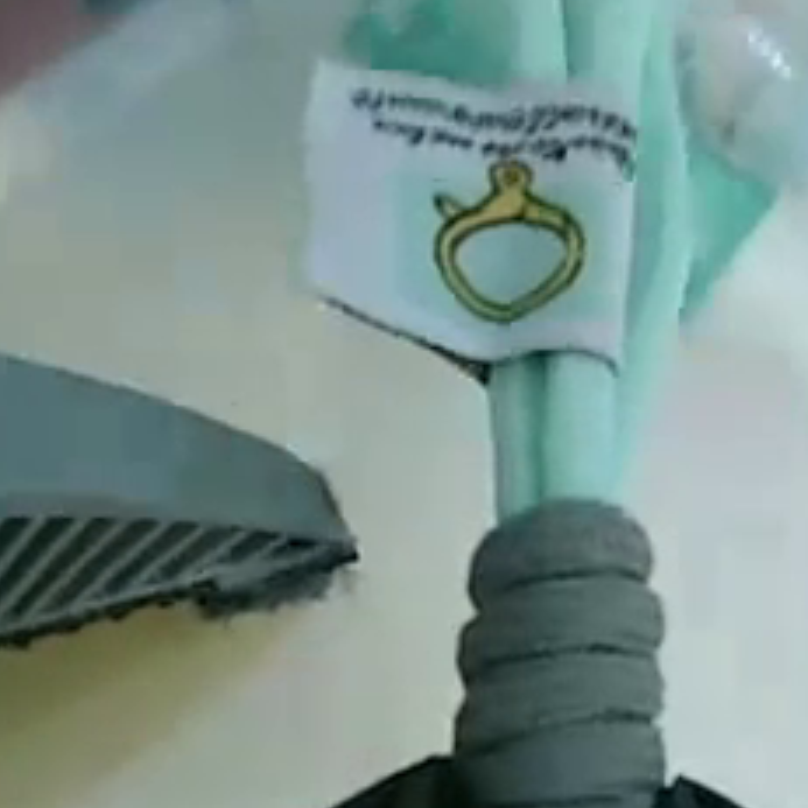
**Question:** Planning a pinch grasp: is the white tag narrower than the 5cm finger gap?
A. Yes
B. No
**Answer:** A

